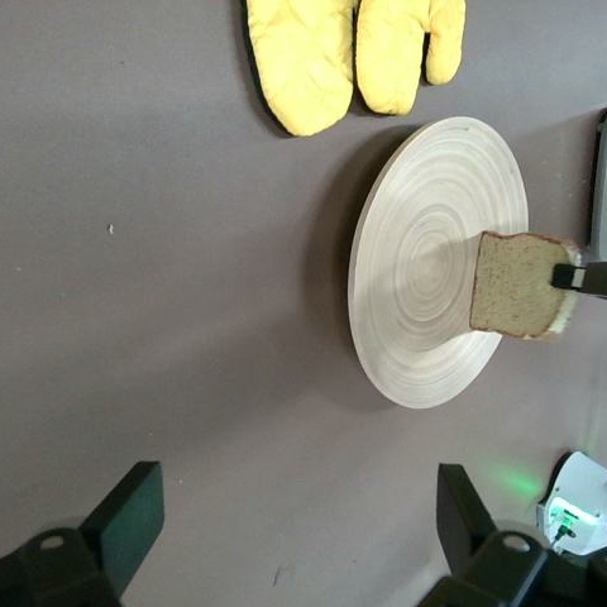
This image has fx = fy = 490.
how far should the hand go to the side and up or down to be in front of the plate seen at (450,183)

Right: 13.5 cm / up: 16.1 cm.

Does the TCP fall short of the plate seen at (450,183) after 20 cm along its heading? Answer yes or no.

Yes.

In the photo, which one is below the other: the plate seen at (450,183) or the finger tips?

The finger tips.

